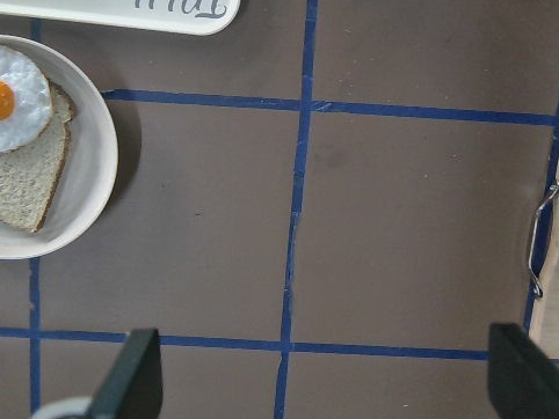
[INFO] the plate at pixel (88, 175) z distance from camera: 49.6 cm
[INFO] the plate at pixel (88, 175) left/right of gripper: left
